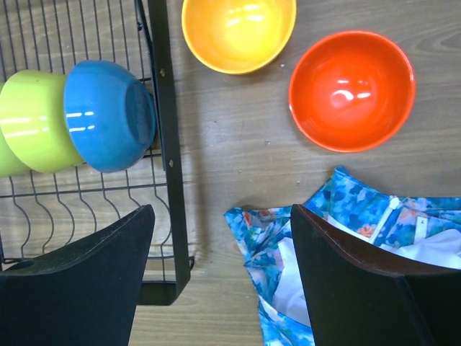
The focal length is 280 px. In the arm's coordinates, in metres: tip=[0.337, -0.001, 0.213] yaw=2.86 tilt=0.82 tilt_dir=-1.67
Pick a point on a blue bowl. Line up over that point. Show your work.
Blue bowl: at (108, 104)
Where the gripper would land: (259, 179)
Gap right in the picture ≈ -0.123 m
Gap up in the picture ≈ 0.076 m
Picture right, in the arm's axes = (cos(yaw), sin(yaw)) = (cos(2.86), sin(2.86)) = (-0.961, 0.278)
Picture up, in the arm's axes = (-sin(yaw), cos(yaw)) = (-0.278, -0.961)
Move = gap right * picture right + gap up * picture up = -0.123 * (-0.961, 0.278) + 0.076 * (-0.278, -0.961) = (0.097, -0.107) m
Goal = tip + move = (0.337, -0.001) + (0.097, -0.107) = (0.434, -0.108) m
Length of the move = sqrt(0.097^2 + (-0.107)^2) = 0.144 m
Lined up before moving (within 0.02 m)? 0.144 >= 0.02, so no
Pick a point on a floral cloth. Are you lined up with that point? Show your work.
Floral cloth: at (379, 218)
Where the gripper would land: (259, 179)
Gap right in the picture ≈ 0.121 m
Gap up in the picture ≈ -0.033 m
Picture right, in the arm's axes = (cos(yaw), sin(yaw)) = (cos(2.86), sin(2.86)) = (-0.961, 0.278)
Picture up, in the arm's axes = (-sin(yaw), cos(yaw)) = (-0.278, -0.961)
Move = gap right * picture right + gap up * picture up = 0.121 * (-0.961, 0.278) + (-0.033) * (-0.278, -0.961) = (-0.107, 0.065) m
Goal = tip + move = (0.337, -0.001) + (-0.107, 0.065) = (0.230, 0.064) m
Length of the move = sqrt((-0.107)^2 + 0.065^2) = 0.125 m
Lined up (within 0.02 m)? 0.125 >= 0.02, so no
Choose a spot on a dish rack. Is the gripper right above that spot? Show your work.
Dish rack: at (48, 210)
Where the gripper would land: (259, 179)
Gap right in the picture ≈ -0.302 m
Gap up in the picture ≈ -0.046 m
Picture right, in the arm's axes = (cos(yaw), sin(yaw)) = (cos(2.86), sin(2.86)) = (-0.961, 0.278)
Picture up, in the arm's axes = (-sin(yaw), cos(yaw)) = (-0.278, -0.961)
Move = gap right * picture right + gap up * picture up = -0.302 * (-0.961, 0.278) + (-0.046) * (-0.278, -0.961) = (0.303, -0.040) m
Goal = tip + move = (0.337, -0.001) + (0.303, -0.040) = (0.640, -0.041) m
Length of the move = sqrt(0.303^2 + (-0.040)^2) = 0.306 m
Lined up (within 0.02 m)? 0.306 >= 0.02, so no
